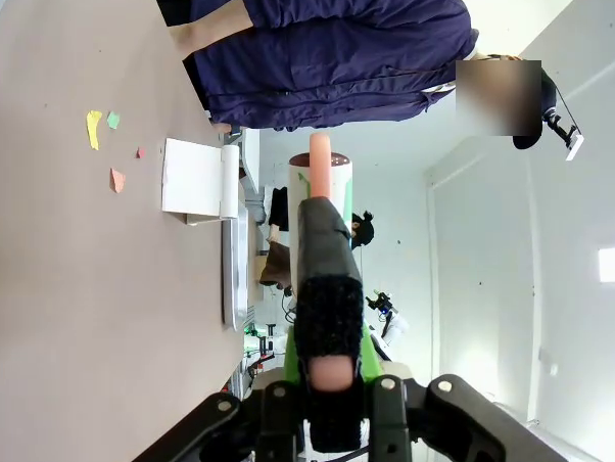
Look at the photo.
Question: What is the distance between the surface at column 91, row 388 and the surface at column 538, row 252, measured point to point in centimetres? Roughly is fine. Tell me briefly.
Answer: Somewhere around 293 cm.

Question: Tell me the distance from the camera to the surface at column 17, row 85. Measure in centimetres. Roughly is fine. Tell me briefly.
Answer: Maybe 17 cm.

Question: how far is the surface at column 17, row 85 from the surface at column 474, row 153 in real life
Measure in centimetres. Roughly is fine. Tell me briefly.
Answer: Just about 403 cm.

Question: Of the surface at column 376, row 412 and the surface at column 474, row 153, which is a longer way from the camera? Tell me briefly.
Answer: the surface at column 474, row 153

Question: Distance between the surface at column 256, row 2 and the surface at column 543, row 193 please
Measure in centimetres. Roughly is fine. Tell me briefly.
Answer: Approximately 264 cm.

Question: Please verify whether the lens is less than 180 cm from the surface at column 538, row 252.
Answer: Nope.

